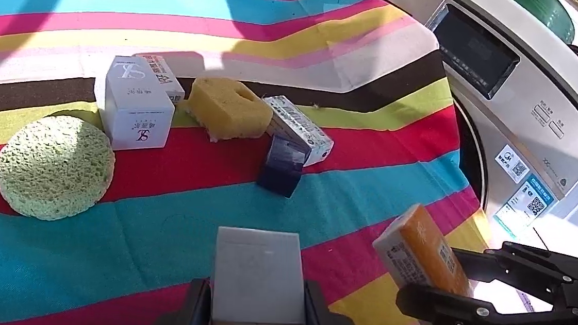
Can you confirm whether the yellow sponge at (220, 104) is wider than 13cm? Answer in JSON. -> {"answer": false}
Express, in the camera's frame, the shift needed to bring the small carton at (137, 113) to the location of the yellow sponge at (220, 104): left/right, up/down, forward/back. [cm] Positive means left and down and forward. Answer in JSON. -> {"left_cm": -4.8, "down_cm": -1.9, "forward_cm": 4.6}
